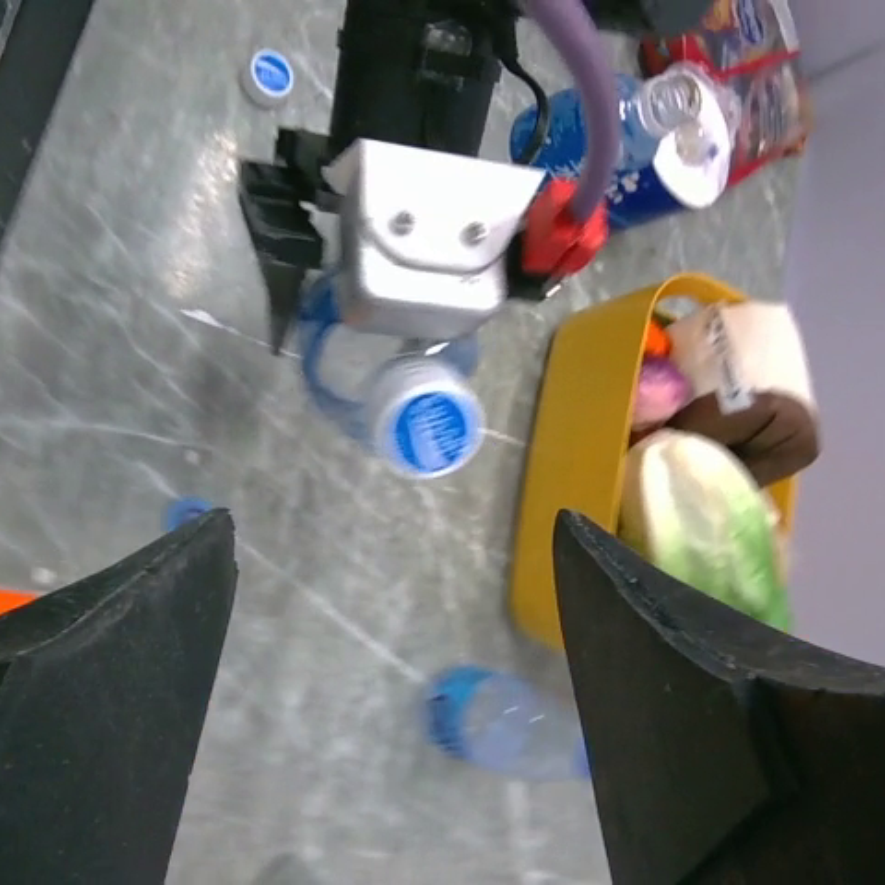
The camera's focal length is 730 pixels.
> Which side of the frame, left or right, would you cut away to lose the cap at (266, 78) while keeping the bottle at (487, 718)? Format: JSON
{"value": "left"}
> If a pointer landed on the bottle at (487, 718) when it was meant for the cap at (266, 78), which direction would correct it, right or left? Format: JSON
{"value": "left"}
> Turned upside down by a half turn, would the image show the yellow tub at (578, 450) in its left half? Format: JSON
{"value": "yes"}
